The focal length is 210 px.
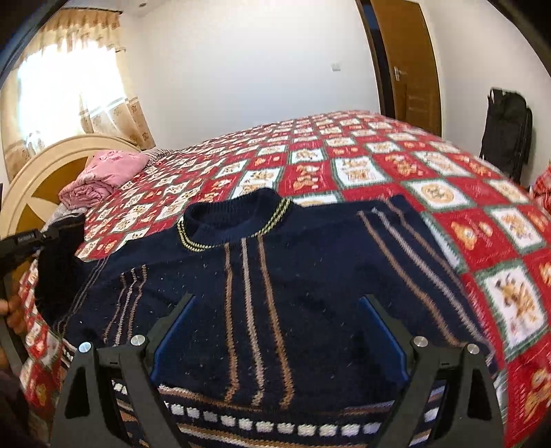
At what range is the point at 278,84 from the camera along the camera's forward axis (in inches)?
63.73

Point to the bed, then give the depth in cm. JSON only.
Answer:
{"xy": [430, 179], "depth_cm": 26.0}

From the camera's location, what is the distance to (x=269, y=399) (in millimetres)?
98

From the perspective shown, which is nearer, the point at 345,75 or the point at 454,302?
the point at 454,302

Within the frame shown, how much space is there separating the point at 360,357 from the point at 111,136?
1.943m

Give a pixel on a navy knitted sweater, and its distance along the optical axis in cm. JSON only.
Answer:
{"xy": [275, 275], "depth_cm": 17.8}

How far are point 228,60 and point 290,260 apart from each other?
214.8cm

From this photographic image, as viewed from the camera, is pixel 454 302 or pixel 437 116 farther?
pixel 437 116

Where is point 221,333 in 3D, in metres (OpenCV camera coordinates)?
(-0.042, 0.072, 0.143)

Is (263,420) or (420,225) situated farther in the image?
(420,225)

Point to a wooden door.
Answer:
(406, 65)

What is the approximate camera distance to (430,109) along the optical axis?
129.4 cm

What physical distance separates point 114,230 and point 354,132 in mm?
729

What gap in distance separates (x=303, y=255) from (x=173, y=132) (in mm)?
2164

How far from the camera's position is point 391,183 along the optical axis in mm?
278

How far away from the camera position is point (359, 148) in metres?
0.434

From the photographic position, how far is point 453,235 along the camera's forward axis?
6.47 inches

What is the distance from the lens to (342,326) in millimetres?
125

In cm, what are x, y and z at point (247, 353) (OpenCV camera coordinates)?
(-2.0, 7.8, 12.7)

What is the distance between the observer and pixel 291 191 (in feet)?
1.067
